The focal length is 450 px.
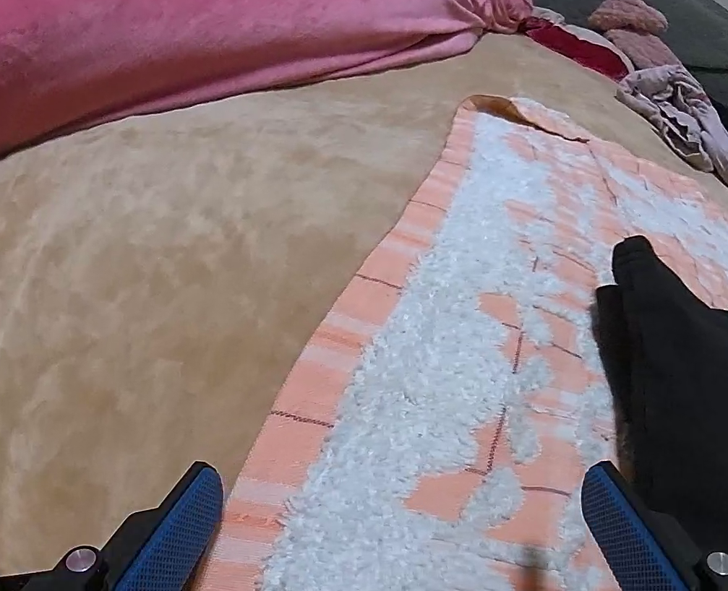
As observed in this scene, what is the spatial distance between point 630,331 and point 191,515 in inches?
7.82

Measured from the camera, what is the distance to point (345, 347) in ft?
0.559

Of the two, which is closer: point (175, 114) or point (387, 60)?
point (175, 114)

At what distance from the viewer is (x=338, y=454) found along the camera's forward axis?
137 mm

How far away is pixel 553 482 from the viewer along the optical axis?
14.3cm

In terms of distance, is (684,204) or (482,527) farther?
(684,204)

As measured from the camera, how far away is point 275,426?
0.141 m

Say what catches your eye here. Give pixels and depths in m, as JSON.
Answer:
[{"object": "mat", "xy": [437, 393], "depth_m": 0.163}, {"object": "beige bedspread", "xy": [74, 320], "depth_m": 0.155}, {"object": "pink blanket", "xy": [110, 37], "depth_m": 0.255}]

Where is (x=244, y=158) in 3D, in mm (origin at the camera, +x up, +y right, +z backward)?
(87, -76, -266)

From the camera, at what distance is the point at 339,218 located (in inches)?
9.17

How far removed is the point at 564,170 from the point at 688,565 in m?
0.378

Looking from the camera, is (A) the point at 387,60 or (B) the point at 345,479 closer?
(B) the point at 345,479

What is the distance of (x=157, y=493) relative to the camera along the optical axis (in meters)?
0.115

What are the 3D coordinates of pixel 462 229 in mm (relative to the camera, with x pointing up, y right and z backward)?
(38, 55, -245)

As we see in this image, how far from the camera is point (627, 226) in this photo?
32.1cm

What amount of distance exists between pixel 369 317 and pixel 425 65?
53.5 cm

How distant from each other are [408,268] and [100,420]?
149mm

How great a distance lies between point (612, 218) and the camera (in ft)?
1.058
